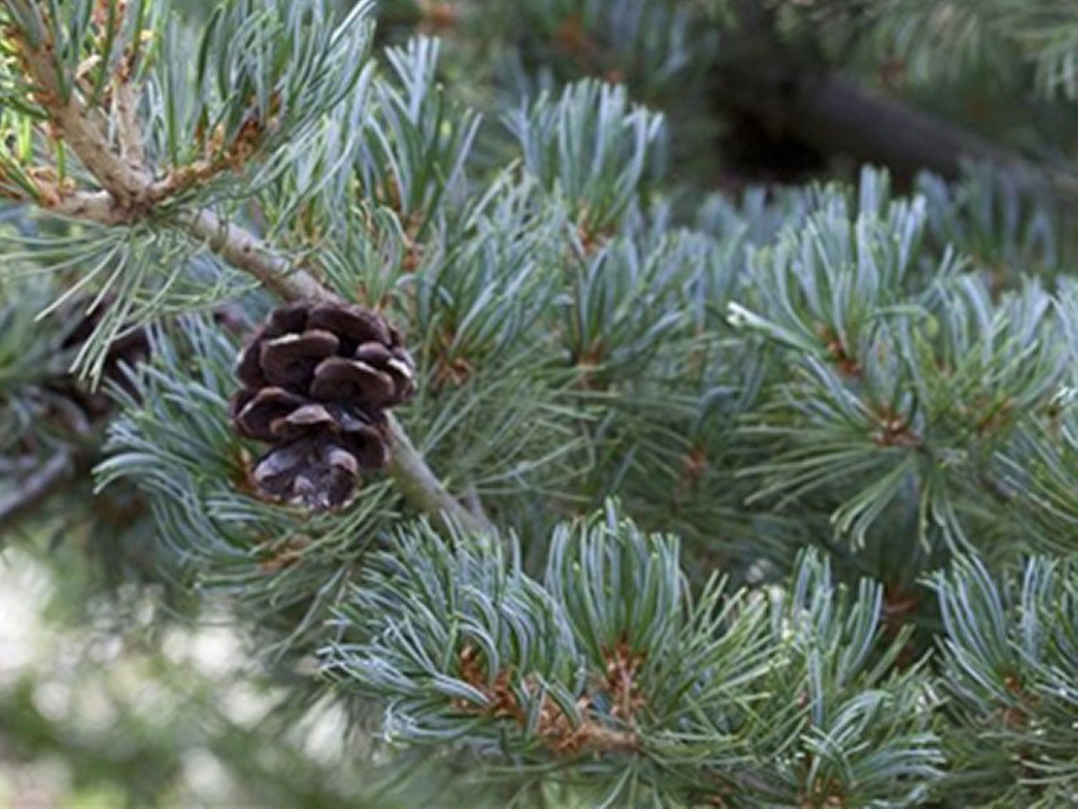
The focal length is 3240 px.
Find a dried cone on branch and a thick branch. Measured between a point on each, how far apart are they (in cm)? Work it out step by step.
Dried cone on branch: at (320, 399), depth ≈ 85.9 cm
Thick branch: at (96, 125), depth ≈ 82.5 cm
Difference across the image ≈ 9.2 cm
Depth difference = 85.9 - 82.5 = 3.4 cm
Total distance = sqrt(difference across the image^2 + depth difference^2) = sqrt(9.2^2 + 3.4^2) = 9.8 cm
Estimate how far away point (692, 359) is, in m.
1.017
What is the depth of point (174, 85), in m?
0.839
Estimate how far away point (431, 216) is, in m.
0.939
